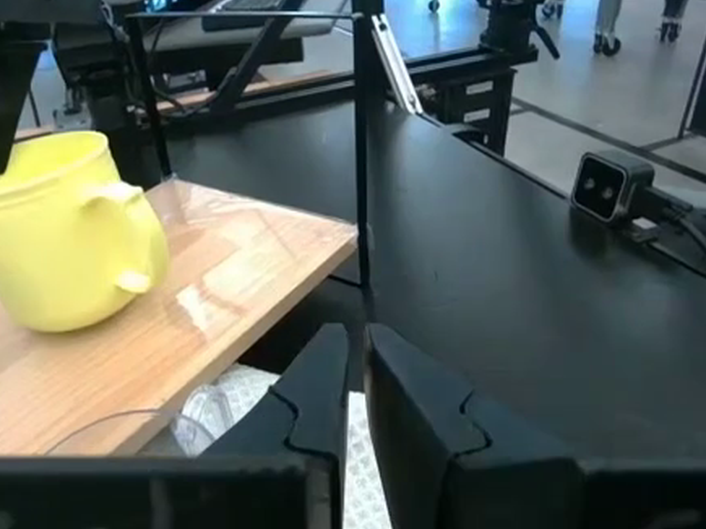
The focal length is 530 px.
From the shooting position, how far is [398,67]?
0.703 meters

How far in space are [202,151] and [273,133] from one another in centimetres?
9.1

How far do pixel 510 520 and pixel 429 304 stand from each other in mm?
310

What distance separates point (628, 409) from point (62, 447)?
0.274 metres

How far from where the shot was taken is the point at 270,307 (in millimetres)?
297

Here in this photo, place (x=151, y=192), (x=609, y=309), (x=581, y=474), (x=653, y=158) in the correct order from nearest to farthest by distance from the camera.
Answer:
1. (x=581, y=474)
2. (x=609, y=309)
3. (x=151, y=192)
4. (x=653, y=158)

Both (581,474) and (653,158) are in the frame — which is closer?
(581,474)

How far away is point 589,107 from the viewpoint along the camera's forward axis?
2888 mm

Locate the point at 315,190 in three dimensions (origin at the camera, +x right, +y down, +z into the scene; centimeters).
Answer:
(-3.7, -7.1, 50.6)

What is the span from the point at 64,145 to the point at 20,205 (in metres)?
0.070

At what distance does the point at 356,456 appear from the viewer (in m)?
0.245

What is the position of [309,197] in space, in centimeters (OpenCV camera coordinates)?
(-4.3, -6.4, 49.7)

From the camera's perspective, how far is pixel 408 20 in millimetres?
4018

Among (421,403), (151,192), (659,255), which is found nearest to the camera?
(421,403)

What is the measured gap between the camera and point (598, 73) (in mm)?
3336

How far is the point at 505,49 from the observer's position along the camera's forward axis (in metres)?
0.825

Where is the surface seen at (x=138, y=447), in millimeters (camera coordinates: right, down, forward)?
(-99, 84, 234)

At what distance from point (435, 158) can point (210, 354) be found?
0.356 meters

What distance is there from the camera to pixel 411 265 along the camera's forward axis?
1.294 feet

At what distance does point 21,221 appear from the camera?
9.14 inches

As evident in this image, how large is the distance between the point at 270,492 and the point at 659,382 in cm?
30.9

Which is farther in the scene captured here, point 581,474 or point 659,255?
point 659,255

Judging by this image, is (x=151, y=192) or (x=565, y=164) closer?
(x=151, y=192)
